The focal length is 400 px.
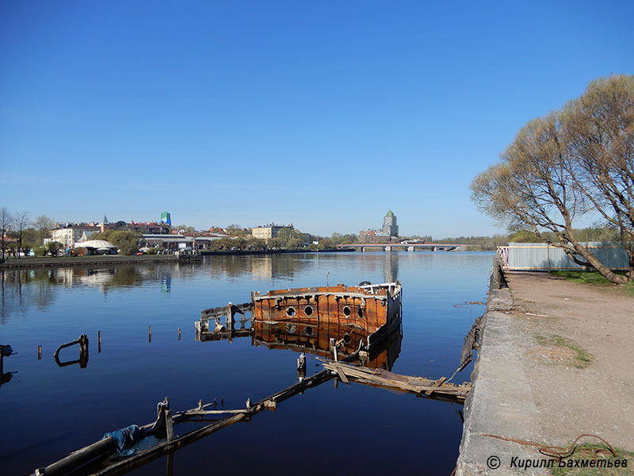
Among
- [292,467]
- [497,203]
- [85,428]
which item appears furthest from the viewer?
[497,203]

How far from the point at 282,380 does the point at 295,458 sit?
6.62 meters

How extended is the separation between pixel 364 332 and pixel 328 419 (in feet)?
44.2

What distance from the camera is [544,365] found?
10.7 metres

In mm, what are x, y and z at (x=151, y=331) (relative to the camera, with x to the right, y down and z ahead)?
(-11215, 6320, 27297)

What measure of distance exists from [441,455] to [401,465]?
123cm

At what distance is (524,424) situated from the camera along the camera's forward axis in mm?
7223

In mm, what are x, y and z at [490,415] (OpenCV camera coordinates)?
(3320, 3396, 7711)

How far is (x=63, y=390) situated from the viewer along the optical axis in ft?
53.7

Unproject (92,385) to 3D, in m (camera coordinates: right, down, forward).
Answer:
(-9.44, 6.18, 16.91)

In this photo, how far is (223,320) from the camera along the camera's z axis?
115 ft

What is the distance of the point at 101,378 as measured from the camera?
17.8 meters

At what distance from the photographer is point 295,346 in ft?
79.5

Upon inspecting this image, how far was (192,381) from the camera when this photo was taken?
17031mm

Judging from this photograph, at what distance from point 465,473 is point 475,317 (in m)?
27.1

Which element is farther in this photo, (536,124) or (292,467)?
(536,124)

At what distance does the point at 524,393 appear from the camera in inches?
344

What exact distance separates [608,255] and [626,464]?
4377 cm

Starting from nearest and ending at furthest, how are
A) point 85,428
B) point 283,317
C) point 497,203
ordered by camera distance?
point 85,428 < point 283,317 < point 497,203

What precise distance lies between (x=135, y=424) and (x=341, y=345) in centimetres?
1187

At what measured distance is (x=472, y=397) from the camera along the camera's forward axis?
28.9 ft

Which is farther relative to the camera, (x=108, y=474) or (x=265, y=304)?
(x=265, y=304)

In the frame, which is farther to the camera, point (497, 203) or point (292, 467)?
point (497, 203)
